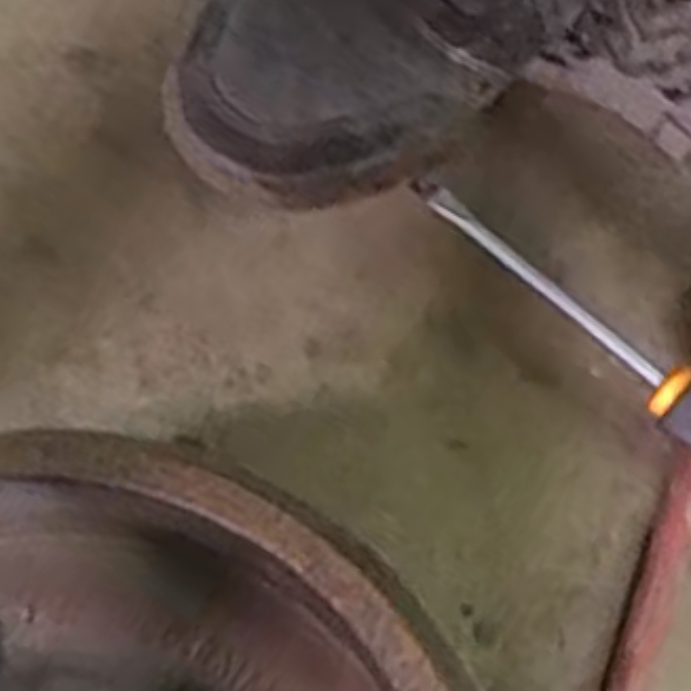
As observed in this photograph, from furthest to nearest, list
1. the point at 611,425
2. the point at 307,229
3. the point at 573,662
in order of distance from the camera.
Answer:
the point at 307,229
the point at 611,425
the point at 573,662

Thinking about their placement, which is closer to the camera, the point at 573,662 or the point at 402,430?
the point at 573,662

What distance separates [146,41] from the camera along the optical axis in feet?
1.544

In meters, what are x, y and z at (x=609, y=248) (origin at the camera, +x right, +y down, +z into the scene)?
(0.091, -0.033, 0.423)

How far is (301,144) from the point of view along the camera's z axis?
1.327 ft

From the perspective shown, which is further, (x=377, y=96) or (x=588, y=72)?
(x=588, y=72)

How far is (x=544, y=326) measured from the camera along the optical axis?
0.407 m

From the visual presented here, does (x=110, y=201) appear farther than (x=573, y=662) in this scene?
Yes

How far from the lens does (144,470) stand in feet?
0.935

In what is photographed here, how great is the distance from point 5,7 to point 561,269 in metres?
0.234

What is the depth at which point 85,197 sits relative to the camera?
17.32 inches

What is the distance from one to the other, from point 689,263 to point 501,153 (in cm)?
7.8

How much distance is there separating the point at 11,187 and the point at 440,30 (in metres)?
0.159

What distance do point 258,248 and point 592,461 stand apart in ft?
0.441

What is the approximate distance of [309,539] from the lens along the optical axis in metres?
0.276

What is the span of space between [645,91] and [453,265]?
0.098 meters

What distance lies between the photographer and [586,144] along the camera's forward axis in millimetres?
445

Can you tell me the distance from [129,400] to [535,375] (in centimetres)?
13.1

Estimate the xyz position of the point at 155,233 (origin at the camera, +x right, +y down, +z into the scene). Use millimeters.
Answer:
(-64, -37, 429)

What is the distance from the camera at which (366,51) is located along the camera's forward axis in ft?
1.316

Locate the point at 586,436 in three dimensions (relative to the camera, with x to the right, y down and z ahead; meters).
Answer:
(0.077, 0.029, 0.387)

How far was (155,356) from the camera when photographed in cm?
40.5

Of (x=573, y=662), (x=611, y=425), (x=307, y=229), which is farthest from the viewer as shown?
(x=307, y=229)
